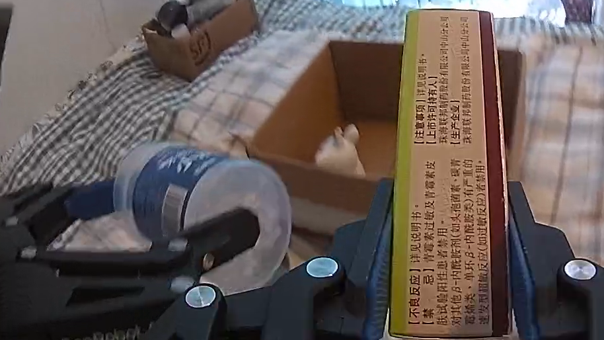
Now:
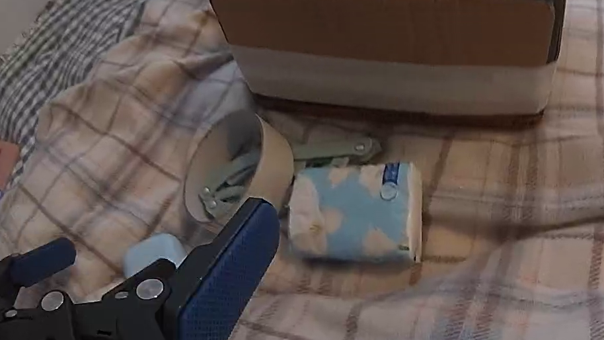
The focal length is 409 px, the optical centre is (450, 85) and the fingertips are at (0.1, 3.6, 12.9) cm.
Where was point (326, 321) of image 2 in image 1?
out of view
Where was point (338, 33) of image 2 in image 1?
[349, 200]
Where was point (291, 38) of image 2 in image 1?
[313, 197]
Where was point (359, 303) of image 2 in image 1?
out of view
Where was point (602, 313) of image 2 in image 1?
out of view
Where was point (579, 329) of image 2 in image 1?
out of view
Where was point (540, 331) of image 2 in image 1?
out of view
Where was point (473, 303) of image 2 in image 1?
out of view
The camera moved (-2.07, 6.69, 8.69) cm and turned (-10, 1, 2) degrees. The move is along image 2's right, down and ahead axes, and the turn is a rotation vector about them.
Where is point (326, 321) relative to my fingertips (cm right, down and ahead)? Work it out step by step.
Match in image 1: out of view, so can't triangulate
Estimated depth: about 15.5 cm
Right of the camera: about -5.6 cm
Down from the camera: about 10.5 cm
Offset = (right, down, depth) - fingertips = (-5.6, 10.5, 15.5) - (0.1, 3.6, 12.9) = (-5.7, 6.9, 2.6) cm
Would closing now pinch that exact spot? no
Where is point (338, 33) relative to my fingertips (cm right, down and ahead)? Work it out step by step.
Match in image 1: (349, 200)
Lens distortion: too large to triangulate
Estimated depth: about 22.3 cm
Right of the camera: about -6.3 cm
Down from the camera: about -2.9 cm
Offset = (right, down, depth) - fingertips = (-6.3, -2.9, 22.3) - (0.1, 3.6, 12.9) = (-6.4, -6.5, 9.4) cm
Would closing now pinch that exact spot? no
